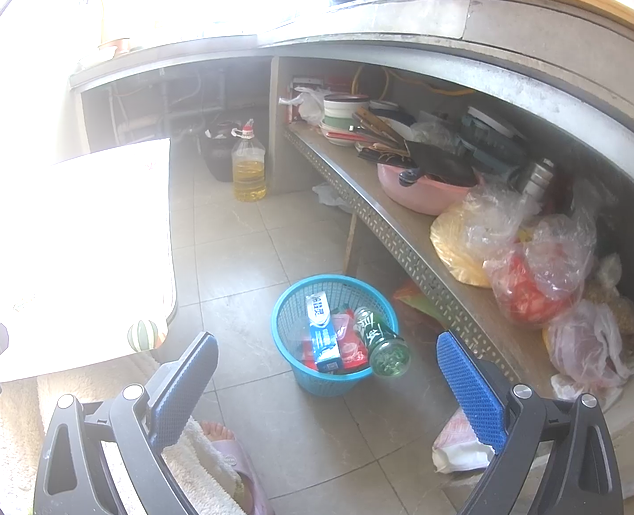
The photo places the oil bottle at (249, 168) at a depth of one thousand one hundred fifty-seven millimetres.
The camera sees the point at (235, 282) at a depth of eight hundred eleven millimetres.
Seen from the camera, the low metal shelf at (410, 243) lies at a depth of three hundred forty-two millimetres.
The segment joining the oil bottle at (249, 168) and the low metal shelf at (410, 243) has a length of nine hundred ninety-four millimetres.
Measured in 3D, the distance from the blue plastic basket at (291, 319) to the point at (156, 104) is one thousand five hundred seventy-two millimetres.
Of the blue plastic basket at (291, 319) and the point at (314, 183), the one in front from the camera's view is the blue plastic basket at (291, 319).
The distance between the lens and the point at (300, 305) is five hundred seventy-seven millimetres.
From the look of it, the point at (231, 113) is one thousand three hundred ninety-one millimetres from the camera.
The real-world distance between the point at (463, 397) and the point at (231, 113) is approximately one thousand six hundred eighty-six millimetres.
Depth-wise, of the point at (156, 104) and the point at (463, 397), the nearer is the point at (463, 397).
